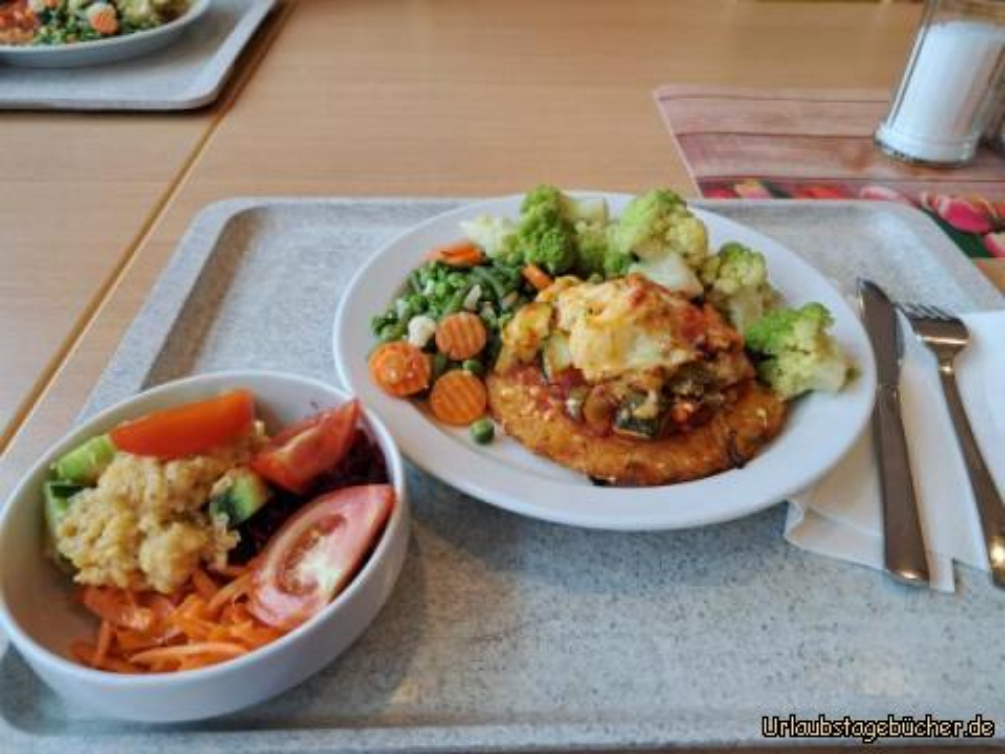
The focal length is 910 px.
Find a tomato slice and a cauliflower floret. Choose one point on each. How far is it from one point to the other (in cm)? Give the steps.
Tomato slice: pixel (317, 553), depth ≈ 35.2 cm
Cauliflower floret: pixel (798, 350), depth ≈ 44.1 cm
Difference across the image ≈ 22.9 cm
Depth difference = 44.1 − 35.2 = 8.9 cm
Straight-line distance = √(difference across the image² + depth difference²) = √(22.9² + 8.9²) = 24.6 cm
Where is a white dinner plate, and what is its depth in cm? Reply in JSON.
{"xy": [568, 486], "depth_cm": 40.0}
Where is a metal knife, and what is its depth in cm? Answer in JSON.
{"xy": [892, 442], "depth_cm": 44.8}
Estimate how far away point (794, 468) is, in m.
0.406
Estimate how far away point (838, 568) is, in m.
0.408
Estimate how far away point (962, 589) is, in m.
0.399
